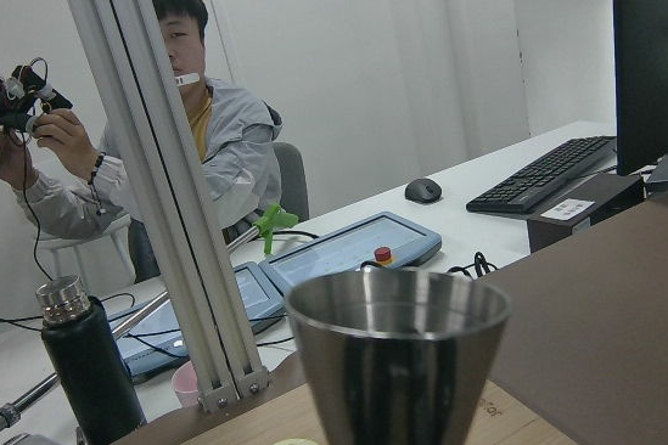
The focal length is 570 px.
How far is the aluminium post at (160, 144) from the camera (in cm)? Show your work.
True size ≈ 6.0 cm
Opposite edges: (121, 157), (191, 135)
Apparent size = √((191 - 121)² + (157 - 135)²) = 73 px
Distance = focal length × true size / apparent size = 570 × 6.0 / 73 = 46.8 cm
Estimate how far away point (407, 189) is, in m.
1.335
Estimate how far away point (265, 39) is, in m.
2.453
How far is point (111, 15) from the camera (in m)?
0.450
